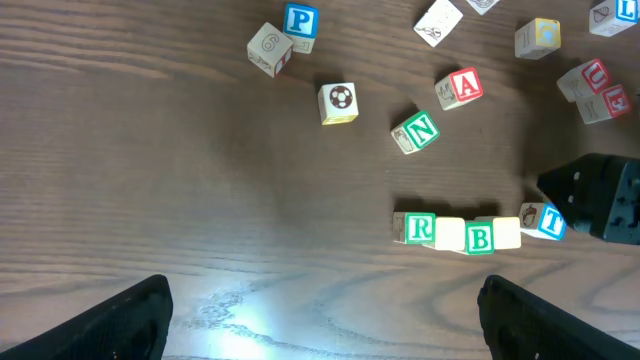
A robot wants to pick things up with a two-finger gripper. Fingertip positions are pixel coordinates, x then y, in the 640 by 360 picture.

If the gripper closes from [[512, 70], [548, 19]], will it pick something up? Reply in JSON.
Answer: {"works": true}

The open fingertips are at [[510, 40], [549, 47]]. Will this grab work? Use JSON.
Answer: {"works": true}

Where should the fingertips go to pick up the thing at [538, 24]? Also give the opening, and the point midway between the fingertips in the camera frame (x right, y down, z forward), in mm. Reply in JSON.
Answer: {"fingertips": [[498, 38], [560, 51]], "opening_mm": 79, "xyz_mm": [232, -151, 359]}

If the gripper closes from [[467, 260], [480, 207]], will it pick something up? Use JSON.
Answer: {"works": true}

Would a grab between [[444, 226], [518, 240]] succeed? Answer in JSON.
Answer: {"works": false, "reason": "finger_hits_object"}

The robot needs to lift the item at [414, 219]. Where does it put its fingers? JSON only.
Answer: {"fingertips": [[448, 261], [450, 206]]}

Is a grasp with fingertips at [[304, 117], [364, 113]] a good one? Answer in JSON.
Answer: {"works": true}

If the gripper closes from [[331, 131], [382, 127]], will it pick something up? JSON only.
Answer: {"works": false, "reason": "finger_hits_object"}

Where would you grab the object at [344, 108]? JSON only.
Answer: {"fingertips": [[307, 109], [360, 106]]}

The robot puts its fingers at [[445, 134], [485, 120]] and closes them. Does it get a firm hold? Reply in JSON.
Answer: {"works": false, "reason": "misses"}

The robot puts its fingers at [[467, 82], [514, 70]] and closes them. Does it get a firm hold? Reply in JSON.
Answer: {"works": false, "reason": "misses"}

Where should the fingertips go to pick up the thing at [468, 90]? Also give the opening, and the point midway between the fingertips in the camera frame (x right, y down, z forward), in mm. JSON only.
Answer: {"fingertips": [[430, 66], [461, 125]], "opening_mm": 69, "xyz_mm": [129, -88, 338]}

